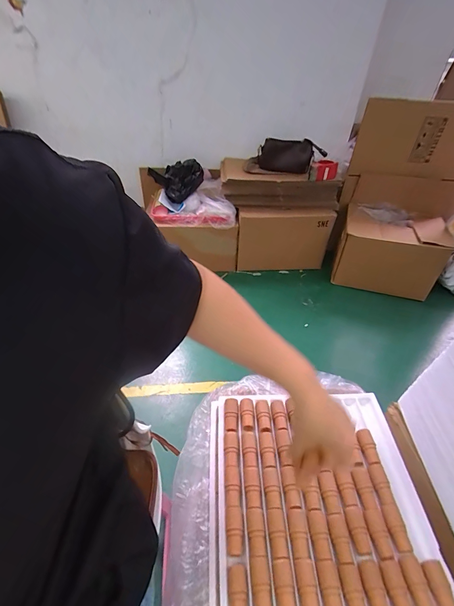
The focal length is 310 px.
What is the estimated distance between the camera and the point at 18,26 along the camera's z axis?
3.931 feet

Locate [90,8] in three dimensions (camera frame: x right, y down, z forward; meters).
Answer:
(-0.518, -1.120, 1.173)

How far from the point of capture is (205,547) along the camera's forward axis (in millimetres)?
472

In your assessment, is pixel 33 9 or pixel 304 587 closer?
pixel 304 587

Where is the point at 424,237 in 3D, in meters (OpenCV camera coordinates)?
(1.000, -0.332, 1.560)

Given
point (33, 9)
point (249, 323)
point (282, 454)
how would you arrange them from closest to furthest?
point (249, 323), point (282, 454), point (33, 9)

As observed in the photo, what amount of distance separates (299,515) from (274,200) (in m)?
1.350

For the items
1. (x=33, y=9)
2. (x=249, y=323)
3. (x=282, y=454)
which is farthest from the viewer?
(x=33, y=9)

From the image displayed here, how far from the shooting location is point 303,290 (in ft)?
5.383

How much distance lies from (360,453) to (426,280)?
4.013 ft

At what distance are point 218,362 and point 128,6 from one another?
1.381 metres

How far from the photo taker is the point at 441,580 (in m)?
0.412

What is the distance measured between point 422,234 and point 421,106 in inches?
22.89

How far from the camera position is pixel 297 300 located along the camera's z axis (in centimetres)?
160.3

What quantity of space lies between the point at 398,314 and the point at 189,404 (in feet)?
3.610

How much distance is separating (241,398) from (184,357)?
685 mm

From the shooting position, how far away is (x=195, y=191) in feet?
5.007

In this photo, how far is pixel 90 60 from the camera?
1303 millimetres

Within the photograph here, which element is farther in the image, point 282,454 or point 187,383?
point 187,383

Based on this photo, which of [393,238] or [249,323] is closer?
[249,323]

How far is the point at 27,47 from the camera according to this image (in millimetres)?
1246

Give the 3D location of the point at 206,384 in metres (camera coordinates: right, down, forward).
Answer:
(-0.078, 0.314, 1.193)

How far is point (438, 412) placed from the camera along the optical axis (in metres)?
0.573
